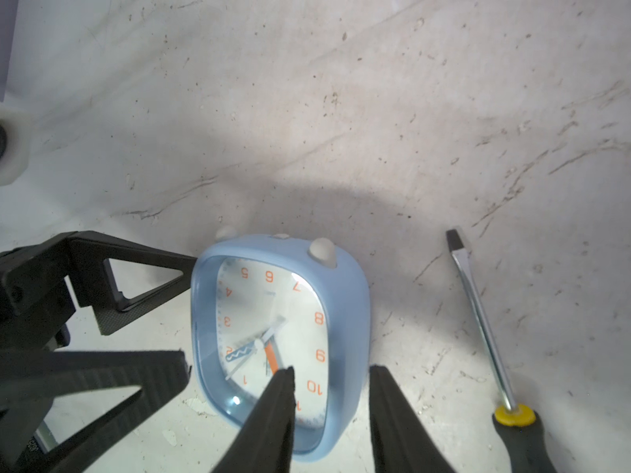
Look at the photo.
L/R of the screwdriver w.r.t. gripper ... right
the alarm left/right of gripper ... left
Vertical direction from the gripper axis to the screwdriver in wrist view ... down
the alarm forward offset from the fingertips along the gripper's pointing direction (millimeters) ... 41
